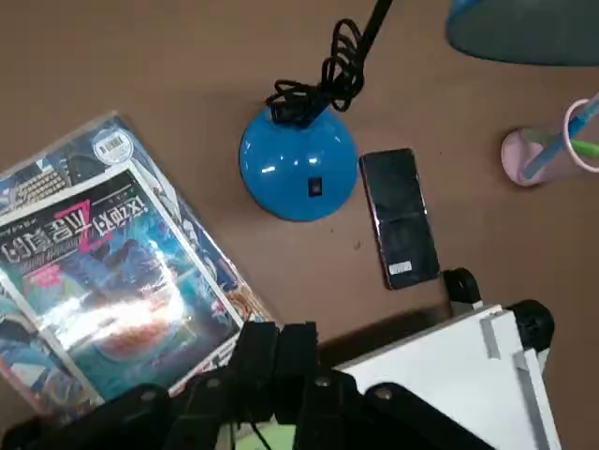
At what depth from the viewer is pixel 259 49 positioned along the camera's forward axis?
1.371ft

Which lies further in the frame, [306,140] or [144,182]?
[306,140]

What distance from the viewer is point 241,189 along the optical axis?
0.398m

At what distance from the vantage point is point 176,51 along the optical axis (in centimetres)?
38.9

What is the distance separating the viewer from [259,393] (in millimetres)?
106

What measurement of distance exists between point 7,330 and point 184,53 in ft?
1.046

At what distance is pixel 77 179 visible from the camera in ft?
1.117

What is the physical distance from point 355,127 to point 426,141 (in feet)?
0.338

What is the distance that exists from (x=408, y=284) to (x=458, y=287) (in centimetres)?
6.4

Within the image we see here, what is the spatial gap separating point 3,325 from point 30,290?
0.060 meters

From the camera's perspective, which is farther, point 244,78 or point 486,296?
point 486,296

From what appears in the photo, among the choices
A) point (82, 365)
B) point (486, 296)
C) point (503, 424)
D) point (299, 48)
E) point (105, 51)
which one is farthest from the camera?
point (486, 296)

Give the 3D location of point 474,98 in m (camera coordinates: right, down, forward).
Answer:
(0.243, -0.183, 0.506)

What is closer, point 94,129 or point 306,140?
point 94,129

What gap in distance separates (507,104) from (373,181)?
0.851 feet

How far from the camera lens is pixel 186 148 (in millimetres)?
384

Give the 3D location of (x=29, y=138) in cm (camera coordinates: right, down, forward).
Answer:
(-25.9, -8.6, 34.1)

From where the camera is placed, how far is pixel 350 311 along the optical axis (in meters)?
0.424

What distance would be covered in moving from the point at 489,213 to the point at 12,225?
53.5 cm

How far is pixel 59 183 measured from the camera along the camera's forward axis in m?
0.337

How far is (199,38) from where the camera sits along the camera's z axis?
1.305 feet

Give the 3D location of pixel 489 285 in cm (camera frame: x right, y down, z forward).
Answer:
(25.2, 7.6, 48.5)

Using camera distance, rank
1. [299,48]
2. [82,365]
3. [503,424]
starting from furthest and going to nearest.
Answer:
[299,48]
[503,424]
[82,365]
